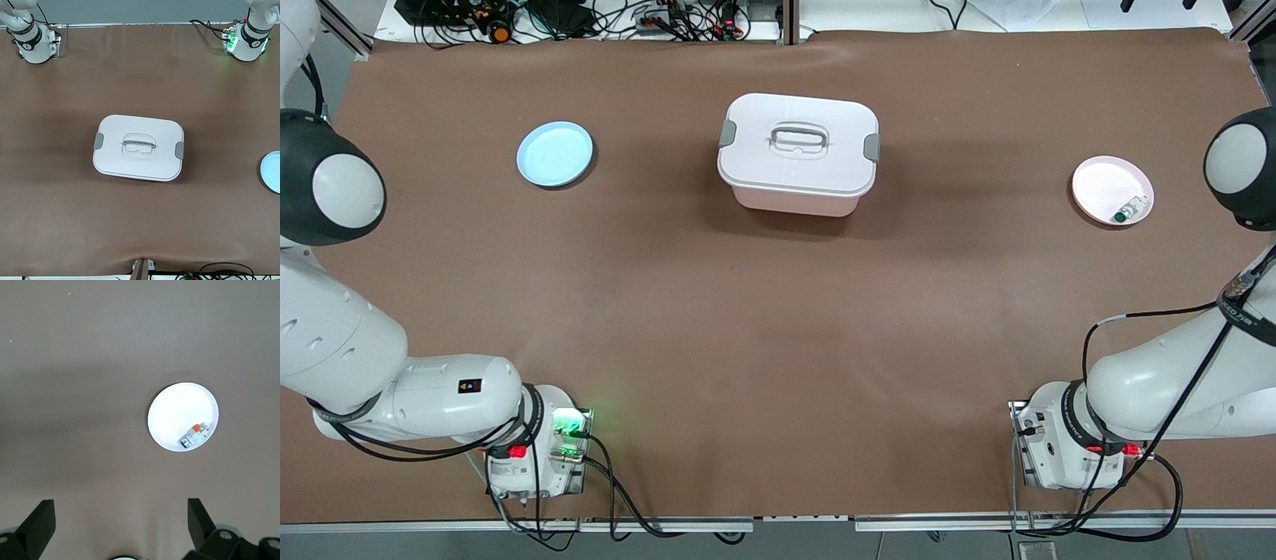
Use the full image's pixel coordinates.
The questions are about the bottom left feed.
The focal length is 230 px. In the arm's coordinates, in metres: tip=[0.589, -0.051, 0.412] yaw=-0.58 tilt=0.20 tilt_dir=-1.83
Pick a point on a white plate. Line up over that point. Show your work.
White plate: at (173, 417)
Spot straight below the gripper: (119, 395)
Error right in the picture ≈ 0.138 m
Error up in the picture ≈ -0.060 m
Picture right, in the arm's axes = (cos(yaw), sin(yaw)) = (cos(-0.58), sin(-0.58)) = (0.836, -0.548)
Picture up, in the arm's axes = (-sin(yaw), cos(yaw)) = (0.548, 0.836)
Move = error right · picture right + error up · picture up = 0.138 · (0.836, -0.548) + (-0.060) · (0.548, 0.836) = (0.082, -0.126) m
New position = tip + move = (0.589, -0.051) + (0.082, -0.126) = (0.671, -0.177) m
Length of the move = √(0.082² + (-0.126)²) = 0.150 m
Lined up already (within 0.02 m)? 0.150 ≥ 0.02, so no
